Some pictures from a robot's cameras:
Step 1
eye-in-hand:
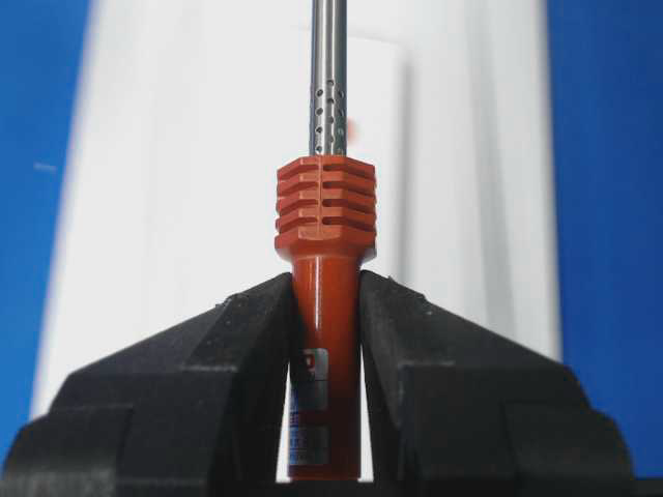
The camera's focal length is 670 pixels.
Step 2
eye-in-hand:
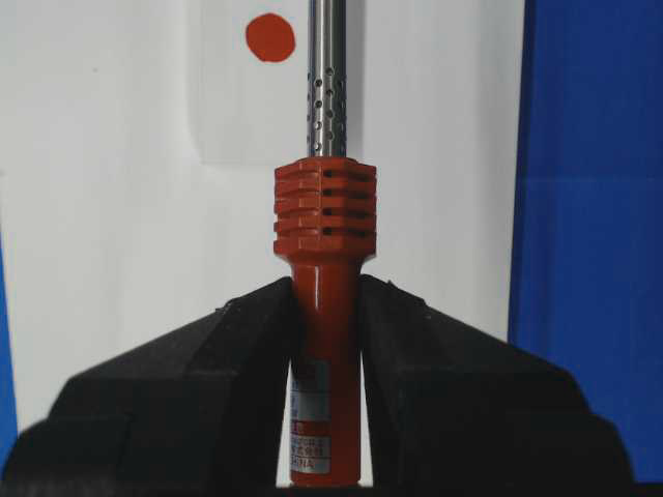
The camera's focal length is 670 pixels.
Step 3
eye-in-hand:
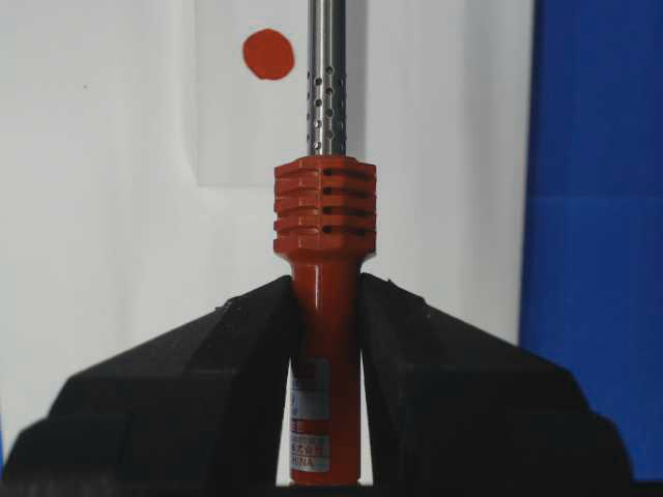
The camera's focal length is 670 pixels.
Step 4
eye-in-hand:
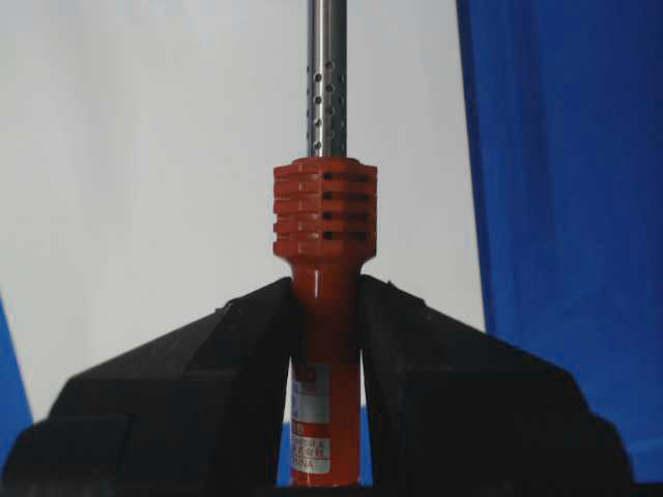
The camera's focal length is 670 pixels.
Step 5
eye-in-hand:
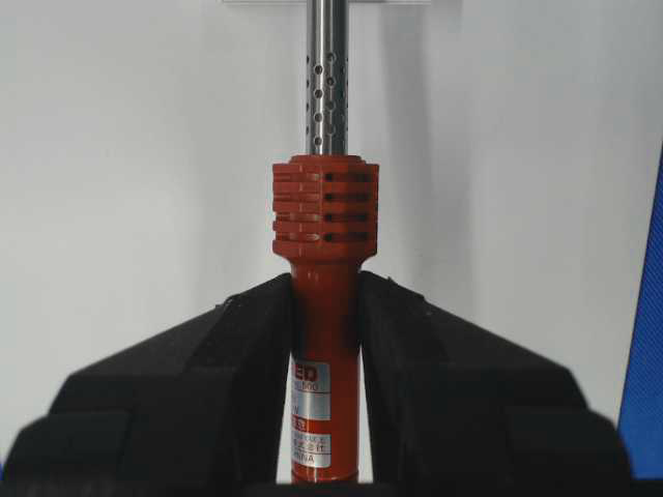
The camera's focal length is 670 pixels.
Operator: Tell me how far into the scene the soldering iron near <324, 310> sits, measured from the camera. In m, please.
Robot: Somewhere near 0.151 m.
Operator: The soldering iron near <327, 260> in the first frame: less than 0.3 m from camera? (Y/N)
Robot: Y
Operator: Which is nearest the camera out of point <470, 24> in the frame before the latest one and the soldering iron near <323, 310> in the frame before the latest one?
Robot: The soldering iron near <323, 310> in the frame before the latest one, it seems.
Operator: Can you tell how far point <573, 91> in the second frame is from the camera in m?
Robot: 0.297 m or so.
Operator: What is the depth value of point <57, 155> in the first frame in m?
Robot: It's about 0.300 m away.
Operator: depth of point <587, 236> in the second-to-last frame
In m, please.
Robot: Its depth is about 0.343 m.
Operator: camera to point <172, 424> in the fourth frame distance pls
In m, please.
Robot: It's roughly 0.074 m from the lens.
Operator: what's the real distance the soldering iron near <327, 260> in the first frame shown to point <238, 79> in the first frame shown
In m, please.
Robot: The distance is about 0.192 m.
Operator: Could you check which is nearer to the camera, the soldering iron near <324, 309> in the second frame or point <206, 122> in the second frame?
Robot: the soldering iron near <324, 309> in the second frame
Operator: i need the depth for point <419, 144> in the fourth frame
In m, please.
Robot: Looks like 0.318 m.
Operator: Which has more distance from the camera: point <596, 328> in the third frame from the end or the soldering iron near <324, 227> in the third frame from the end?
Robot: point <596, 328> in the third frame from the end
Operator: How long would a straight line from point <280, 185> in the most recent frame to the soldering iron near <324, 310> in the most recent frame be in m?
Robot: Straight line: 0.030 m.
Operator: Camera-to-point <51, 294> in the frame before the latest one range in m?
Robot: Point <51, 294> in the frame before the latest one sits about 0.305 m away.
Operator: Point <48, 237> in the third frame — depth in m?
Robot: Roughly 0.267 m from the viewpoint.
